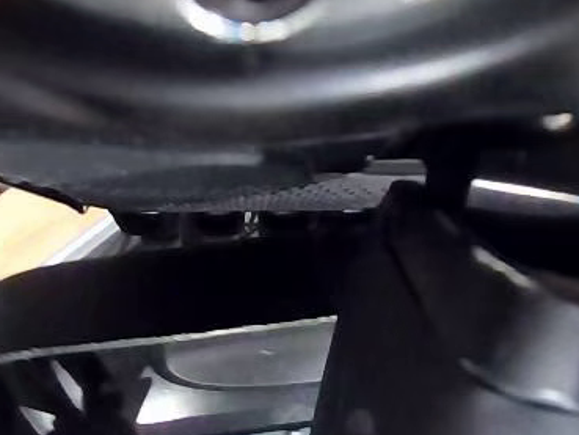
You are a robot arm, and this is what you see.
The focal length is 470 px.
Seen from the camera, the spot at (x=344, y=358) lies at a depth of 0.07 m.
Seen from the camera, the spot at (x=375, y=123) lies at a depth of 0.05 m.
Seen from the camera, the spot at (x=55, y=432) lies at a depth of 0.13 m.
